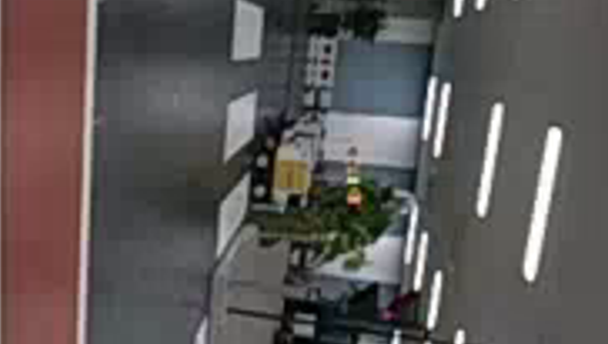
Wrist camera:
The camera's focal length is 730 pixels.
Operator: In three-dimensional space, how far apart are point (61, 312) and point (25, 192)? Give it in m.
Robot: 0.70 meters
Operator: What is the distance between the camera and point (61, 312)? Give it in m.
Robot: 2.92 meters
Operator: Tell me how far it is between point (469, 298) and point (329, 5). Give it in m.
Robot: 7.69 meters
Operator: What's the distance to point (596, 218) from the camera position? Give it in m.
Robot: 5.24 meters
